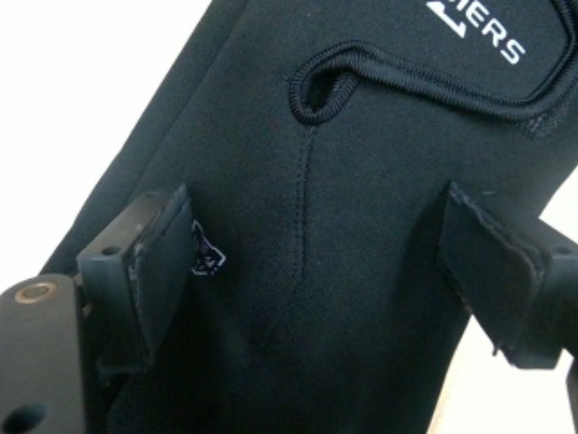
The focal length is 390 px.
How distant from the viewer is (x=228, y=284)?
96 mm

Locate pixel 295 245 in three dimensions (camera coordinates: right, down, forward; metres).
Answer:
(0.001, 0.007, 0.091)

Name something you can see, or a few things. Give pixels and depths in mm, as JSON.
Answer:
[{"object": "glove", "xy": [342, 163], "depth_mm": 91}]

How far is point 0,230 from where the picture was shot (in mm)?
107

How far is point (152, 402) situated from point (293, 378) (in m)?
0.036

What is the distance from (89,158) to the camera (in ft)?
0.355

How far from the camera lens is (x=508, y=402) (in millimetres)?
110

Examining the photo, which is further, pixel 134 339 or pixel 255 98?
pixel 255 98

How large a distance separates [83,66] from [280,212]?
7.1 cm

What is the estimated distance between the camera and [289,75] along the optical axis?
0.089 m

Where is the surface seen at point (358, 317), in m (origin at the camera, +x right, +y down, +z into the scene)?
(0.017, 0.025, 0.096)

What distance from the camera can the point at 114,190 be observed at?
105 mm

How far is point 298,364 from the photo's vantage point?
0.097 m

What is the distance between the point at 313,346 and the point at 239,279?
0.081 ft

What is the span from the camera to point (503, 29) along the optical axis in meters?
0.091

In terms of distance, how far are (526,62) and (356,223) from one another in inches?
2.20

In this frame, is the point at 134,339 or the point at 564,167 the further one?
the point at 564,167
